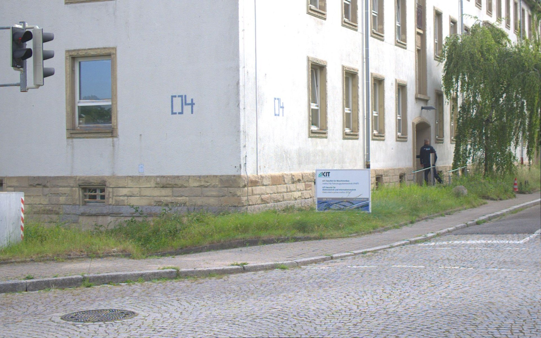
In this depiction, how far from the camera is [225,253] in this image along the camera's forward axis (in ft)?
55.8

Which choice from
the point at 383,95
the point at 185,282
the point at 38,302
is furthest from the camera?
the point at 383,95

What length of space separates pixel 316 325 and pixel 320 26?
19.2m

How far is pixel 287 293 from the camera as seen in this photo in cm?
1125

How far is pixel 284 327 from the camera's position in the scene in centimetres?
888

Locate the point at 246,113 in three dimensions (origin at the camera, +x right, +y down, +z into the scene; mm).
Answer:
(-525, -1222, 23010)

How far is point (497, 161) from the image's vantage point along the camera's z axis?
128 ft

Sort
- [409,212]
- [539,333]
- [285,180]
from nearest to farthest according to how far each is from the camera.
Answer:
1. [539,333]
2. [409,212]
3. [285,180]

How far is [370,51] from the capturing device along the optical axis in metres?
31.5

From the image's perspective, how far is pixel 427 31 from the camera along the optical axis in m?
38.6

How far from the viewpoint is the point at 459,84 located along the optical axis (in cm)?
4144

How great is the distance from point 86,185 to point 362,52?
10.5m

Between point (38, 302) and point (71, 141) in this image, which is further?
point (71, 141)

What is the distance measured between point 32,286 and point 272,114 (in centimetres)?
1250

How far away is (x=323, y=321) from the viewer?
918 cm

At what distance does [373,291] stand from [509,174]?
30.5m

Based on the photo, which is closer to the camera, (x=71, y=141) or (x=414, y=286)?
(x=414, y=286)

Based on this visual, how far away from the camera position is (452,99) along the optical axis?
137 ft

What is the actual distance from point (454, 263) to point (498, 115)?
28.1 meters

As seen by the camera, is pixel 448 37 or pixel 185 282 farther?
pixel 448 37

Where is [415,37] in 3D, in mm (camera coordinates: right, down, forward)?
(5555, -4821, 36489)

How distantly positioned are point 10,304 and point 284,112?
1458 centimetres

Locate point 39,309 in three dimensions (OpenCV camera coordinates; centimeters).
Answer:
(-248, 155, 1042)
